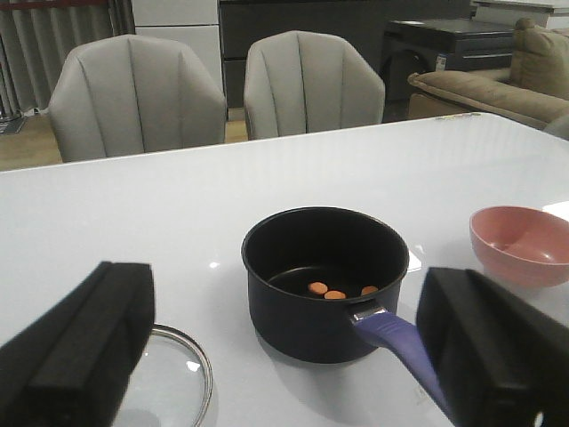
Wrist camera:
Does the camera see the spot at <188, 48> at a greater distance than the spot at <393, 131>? yes
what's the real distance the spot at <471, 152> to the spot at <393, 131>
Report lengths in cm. Somewhere around 18.9 centimetres.
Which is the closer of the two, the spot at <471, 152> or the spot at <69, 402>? The spot at <69, 402> sits closer.
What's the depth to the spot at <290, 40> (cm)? I'd say 144.3 centimetres.
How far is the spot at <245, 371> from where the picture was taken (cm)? Around 41.9 centimetres.
